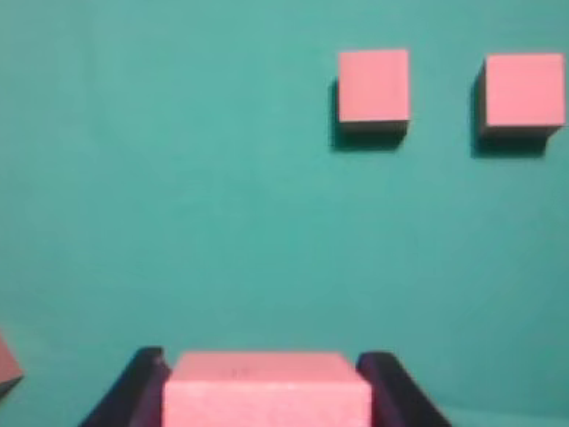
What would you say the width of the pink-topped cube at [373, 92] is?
2.9 cm
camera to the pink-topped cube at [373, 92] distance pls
30.2 cm
